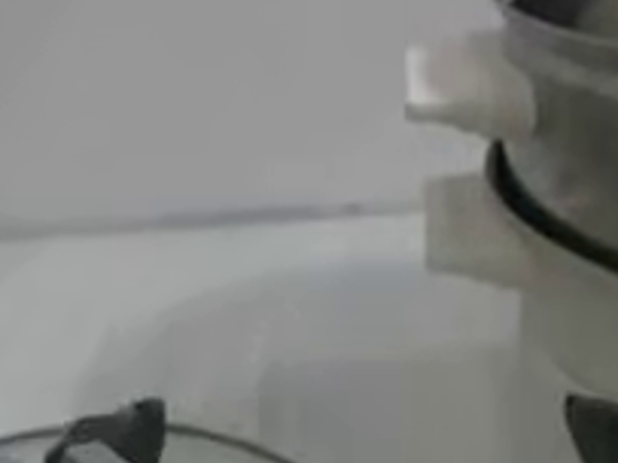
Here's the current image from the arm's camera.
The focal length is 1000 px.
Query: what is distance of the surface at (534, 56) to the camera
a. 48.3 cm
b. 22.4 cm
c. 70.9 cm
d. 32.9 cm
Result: d
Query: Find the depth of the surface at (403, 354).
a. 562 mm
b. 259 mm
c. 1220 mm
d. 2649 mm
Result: a
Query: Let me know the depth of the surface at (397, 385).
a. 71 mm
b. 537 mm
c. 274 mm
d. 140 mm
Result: b
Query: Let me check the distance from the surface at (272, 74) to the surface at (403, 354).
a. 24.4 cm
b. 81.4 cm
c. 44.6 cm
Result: a
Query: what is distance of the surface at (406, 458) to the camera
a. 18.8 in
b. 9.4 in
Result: a
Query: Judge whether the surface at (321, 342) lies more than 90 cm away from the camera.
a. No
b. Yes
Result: a
